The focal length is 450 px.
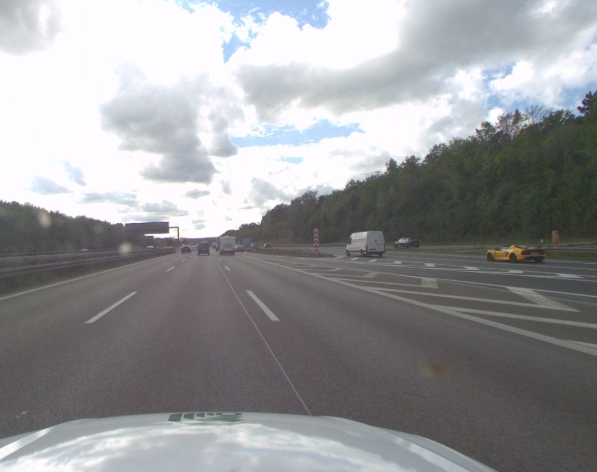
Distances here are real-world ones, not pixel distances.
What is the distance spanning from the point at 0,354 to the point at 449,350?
6.32 metres

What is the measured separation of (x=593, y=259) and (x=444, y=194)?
169 feet

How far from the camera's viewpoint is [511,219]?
64.0 meters

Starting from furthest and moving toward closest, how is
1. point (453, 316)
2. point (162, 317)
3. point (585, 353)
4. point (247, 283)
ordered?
point (247, 283) > point (453, 316) > point (162, 317) > point (585, 353)

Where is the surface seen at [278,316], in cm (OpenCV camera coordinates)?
(-53, 166, 954)

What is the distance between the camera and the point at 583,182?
186 ft

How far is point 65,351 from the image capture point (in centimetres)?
601

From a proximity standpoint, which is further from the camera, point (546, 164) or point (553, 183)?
point (546, 164)

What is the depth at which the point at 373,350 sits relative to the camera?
6.75 m

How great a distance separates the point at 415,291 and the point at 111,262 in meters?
27.3

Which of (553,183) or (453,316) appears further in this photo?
(553,183)

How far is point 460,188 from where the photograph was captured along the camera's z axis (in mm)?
78057

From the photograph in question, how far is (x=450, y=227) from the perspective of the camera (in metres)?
76.1

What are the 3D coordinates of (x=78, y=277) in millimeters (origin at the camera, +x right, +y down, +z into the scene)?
(-10863, 2023, 20322)

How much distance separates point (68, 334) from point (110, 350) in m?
1.57

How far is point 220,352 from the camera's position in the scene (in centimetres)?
620

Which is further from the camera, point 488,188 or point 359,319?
point 488,188

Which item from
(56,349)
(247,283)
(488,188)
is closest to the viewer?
(56,349)

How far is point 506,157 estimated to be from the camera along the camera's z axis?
257ft

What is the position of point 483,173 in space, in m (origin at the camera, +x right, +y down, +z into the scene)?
(27.60, -9.68, 80.03)

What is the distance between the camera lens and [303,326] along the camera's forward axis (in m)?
8.35

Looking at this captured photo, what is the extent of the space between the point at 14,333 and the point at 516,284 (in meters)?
15.9

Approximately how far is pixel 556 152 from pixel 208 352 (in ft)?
232
